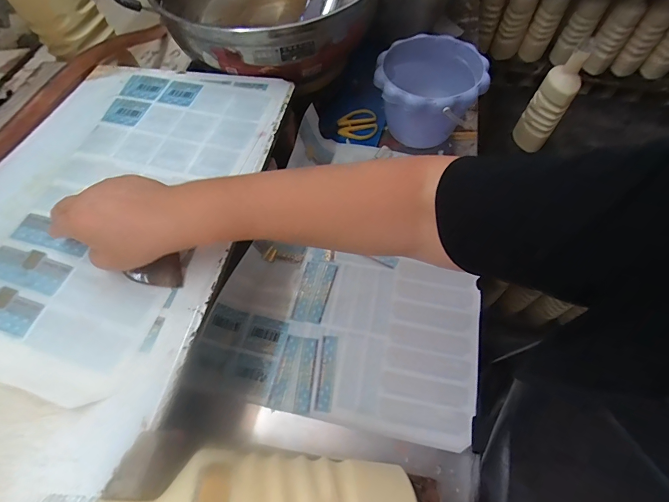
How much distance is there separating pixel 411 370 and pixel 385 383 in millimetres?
34

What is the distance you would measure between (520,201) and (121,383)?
37.4 cm

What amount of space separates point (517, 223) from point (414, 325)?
179 millimetres

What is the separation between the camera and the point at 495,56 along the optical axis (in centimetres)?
123.6

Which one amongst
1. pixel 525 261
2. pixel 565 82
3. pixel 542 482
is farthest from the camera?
pixel 565 82

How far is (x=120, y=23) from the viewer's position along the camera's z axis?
2.758 ft

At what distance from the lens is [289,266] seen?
0.492 m

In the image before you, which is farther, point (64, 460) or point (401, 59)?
point (401, 59)

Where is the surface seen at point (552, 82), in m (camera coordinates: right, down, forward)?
(0.479, -0.370, 0.790)

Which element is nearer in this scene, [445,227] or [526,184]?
[526,184]

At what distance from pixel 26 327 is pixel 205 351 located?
171 millimetres

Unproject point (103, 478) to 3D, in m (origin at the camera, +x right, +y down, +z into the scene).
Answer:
(-0.178, 0.175, 0.277)

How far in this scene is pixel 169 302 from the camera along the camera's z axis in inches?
13.23

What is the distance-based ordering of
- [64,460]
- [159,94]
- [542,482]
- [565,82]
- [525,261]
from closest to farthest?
[542,482] < [64,460] < [525,261] < [159,94] < [565,82]

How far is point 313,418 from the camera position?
400 millimetres

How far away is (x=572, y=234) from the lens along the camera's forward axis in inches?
12.37

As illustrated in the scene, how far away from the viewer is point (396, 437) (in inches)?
15.30

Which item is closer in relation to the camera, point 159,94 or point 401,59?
point 159,94

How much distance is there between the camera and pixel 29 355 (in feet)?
1.062

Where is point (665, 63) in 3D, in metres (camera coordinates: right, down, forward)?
(1.036, -0.586, 1.123)

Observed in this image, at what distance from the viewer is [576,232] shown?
312 mm

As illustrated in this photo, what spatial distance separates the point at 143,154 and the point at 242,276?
186mm

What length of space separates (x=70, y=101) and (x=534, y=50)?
1.294 metres
